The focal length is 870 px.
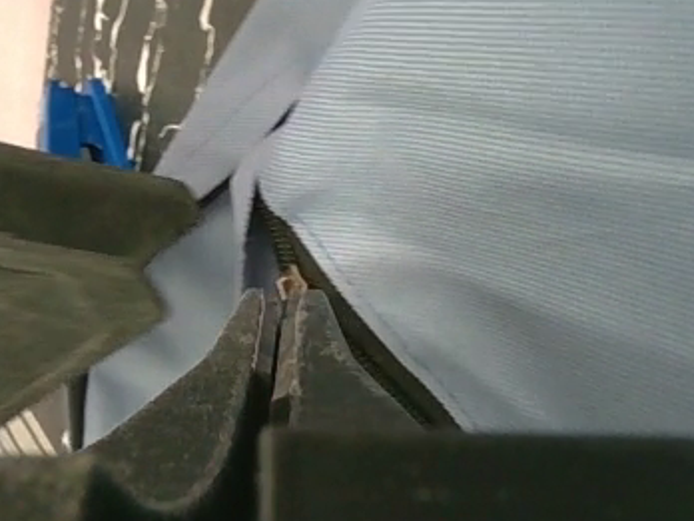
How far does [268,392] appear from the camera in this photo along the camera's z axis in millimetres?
97

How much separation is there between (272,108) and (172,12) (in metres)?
0.19

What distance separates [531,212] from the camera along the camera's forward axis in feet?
0.49

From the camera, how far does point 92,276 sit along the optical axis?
6.23 inches

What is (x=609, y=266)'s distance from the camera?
14.2cm

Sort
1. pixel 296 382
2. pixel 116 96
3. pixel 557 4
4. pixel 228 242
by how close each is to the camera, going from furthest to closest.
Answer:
pixel 116 96, pixel 228 242, pixel 557 4, pixel 296 382

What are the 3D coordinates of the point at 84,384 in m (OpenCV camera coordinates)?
(-0.096, 0.045, 0.316)

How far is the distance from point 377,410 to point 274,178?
11.4 cm

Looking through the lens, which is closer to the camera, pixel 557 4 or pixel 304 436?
pixel 304 436

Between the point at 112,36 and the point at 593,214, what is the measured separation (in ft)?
1.35

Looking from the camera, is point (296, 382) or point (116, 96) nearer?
point (296, 382)

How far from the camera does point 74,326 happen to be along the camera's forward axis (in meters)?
0.16

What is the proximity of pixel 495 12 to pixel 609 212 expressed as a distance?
0.04 metres

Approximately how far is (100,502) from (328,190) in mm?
148

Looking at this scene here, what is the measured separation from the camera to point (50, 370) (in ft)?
0.53

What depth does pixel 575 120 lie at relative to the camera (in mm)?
140

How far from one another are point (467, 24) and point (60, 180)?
0.399 feet

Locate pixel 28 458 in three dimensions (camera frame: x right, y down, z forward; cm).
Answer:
(-1.3, 0.8, 3.4)

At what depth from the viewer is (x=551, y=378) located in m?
0.16

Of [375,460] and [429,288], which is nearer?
[375,460]

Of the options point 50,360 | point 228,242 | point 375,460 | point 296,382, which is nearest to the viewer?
point 375,460

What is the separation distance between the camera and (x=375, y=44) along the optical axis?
0.17 m

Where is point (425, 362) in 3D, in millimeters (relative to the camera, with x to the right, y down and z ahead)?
(16, 20, 177)
